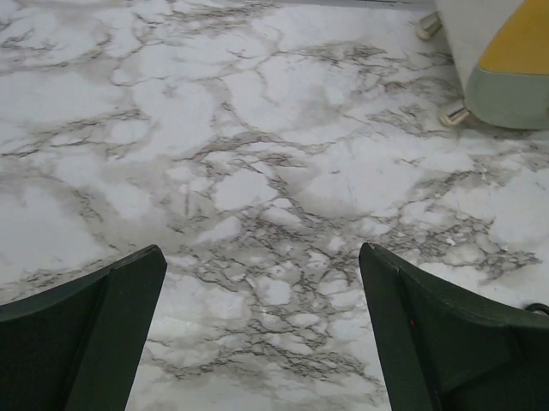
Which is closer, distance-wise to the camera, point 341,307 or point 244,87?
point 341,307

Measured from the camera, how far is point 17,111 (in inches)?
12.50

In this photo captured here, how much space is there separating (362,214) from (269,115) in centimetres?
13.7

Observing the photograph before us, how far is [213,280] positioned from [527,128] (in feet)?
1.157

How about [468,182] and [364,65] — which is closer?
[468,182]

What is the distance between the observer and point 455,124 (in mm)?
355

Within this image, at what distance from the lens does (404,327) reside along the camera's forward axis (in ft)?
0.333

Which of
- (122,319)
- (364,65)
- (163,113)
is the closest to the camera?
(122,319)

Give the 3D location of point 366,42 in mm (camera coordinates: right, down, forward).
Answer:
(106, -199, 397)

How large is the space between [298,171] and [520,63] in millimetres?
198

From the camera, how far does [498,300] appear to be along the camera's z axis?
301 millimetres

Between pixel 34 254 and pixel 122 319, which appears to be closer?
pixel 122 319

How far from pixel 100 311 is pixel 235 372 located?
0.193 m

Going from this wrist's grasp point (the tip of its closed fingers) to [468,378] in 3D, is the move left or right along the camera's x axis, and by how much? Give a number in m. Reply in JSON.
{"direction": "right", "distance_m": 0.047}

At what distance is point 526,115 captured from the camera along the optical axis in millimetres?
325

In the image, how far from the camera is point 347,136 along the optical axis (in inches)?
13.63

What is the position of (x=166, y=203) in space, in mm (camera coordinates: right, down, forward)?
(-99, -6, 301)

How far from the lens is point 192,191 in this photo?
0.307 m

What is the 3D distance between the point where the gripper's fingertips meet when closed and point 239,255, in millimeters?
146

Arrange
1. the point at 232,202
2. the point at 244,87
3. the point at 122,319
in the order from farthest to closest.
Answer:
1. the point at 244,87
2. the point at 232,202
3. the point at 122,319

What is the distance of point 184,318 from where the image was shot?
269 mm

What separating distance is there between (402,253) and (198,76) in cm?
27.2

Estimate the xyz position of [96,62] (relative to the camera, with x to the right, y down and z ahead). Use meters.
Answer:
(-0.189, -0.155, 0.347)

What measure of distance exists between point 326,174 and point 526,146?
0.761 feet

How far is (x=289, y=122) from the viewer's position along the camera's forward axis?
0.345 meters

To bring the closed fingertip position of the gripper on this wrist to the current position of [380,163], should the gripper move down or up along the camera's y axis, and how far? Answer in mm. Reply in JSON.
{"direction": "up", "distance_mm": 66}

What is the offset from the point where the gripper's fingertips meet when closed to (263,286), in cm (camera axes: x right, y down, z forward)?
(-0.5, 4.6, 13.5)
